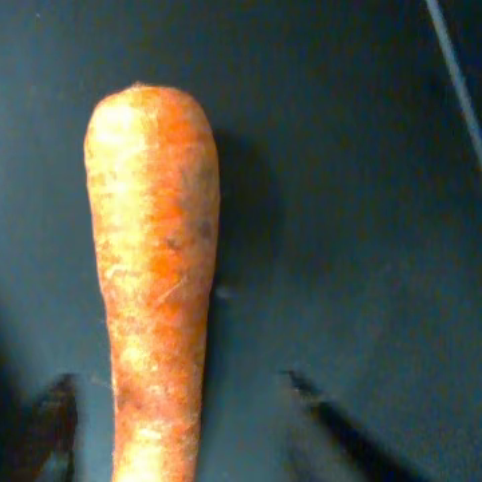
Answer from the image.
Work out how much the end effector should move sideways and vertically to point at the orange carrot. Answer in centimetres.
Answer: 0.6 to the left, 4.8 up
Ignoring left-right and up-down, how far ahead of the fingers along the gripper's pointing direction is the orange carrot in centimetres?
Answer: 2.4
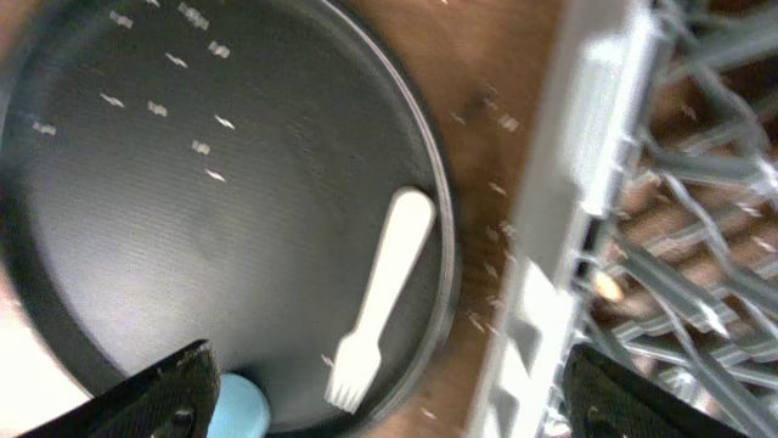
Work out how much the end effector should move sideways and vertically to point at the light blue cup. Answer in centimetres.
Answer: 10.8 to the left, 18.2 down
Ignoring left-right and up-down, how far ahead of the fingers along the gripper's pointing direction is the white fork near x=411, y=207 in centimetres?
Answer: 15.3
